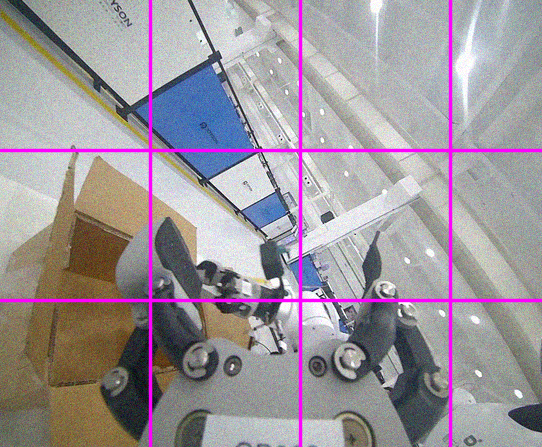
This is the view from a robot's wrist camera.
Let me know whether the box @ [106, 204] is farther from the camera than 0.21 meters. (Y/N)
Y.

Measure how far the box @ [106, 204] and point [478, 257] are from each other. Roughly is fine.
6.4 meters.

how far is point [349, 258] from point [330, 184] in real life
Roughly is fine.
2.9 meters.

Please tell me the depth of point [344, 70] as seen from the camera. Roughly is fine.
6.0 meters.

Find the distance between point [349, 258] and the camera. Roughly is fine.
7.6 meters.

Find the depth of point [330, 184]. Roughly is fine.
7.9 meters.

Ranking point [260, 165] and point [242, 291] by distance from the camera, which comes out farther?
Point [260, 165].

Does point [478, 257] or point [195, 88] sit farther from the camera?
Point [478, 257].

